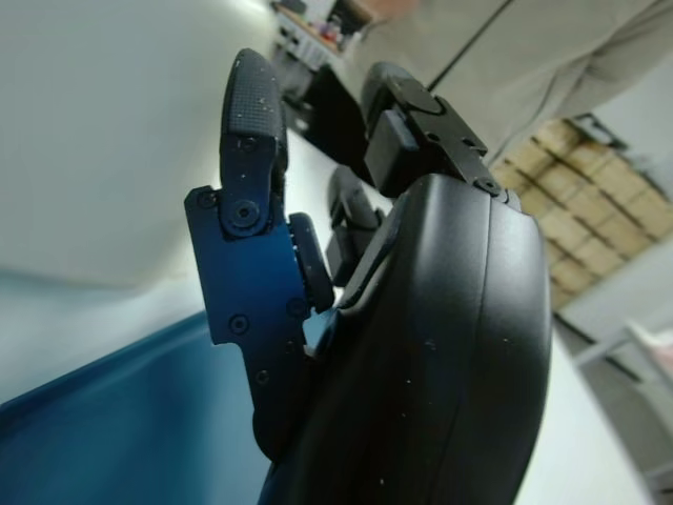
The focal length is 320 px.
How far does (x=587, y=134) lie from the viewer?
9.075ft

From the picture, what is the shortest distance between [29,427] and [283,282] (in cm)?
12.1

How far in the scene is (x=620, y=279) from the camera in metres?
3.030

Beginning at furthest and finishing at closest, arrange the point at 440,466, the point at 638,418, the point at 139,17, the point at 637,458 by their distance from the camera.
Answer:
1. the point at 638,418
2. the point at 637,458
3. the point at 139,17
4. the point at 440,466

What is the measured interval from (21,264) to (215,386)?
0.341ft

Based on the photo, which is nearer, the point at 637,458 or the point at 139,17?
the point at 139,17

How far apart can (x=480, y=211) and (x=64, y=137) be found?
134 millimetres

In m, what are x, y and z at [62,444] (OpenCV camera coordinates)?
(-0.098, 0.073, 0.115)

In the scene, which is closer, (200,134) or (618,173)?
(200,134)

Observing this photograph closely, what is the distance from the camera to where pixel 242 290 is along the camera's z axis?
0.231ft

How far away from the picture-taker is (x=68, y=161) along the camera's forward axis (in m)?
0.114

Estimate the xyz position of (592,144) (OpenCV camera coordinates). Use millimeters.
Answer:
(2342, -918, 2771)

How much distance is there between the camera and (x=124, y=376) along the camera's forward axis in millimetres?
144

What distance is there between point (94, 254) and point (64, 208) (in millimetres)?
27

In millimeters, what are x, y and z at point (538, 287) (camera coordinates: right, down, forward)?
(43, 8, 65)

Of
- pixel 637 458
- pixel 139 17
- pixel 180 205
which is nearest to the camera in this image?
pixel 139 17

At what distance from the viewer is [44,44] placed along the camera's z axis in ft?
0.292

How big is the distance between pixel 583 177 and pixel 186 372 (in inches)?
145.28

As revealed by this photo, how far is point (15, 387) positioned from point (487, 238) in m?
0.177

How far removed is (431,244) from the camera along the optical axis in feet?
0.206

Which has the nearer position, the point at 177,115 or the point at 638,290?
the point at 177,115

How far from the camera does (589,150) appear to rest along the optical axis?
9.165 ft

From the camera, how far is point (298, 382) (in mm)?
67
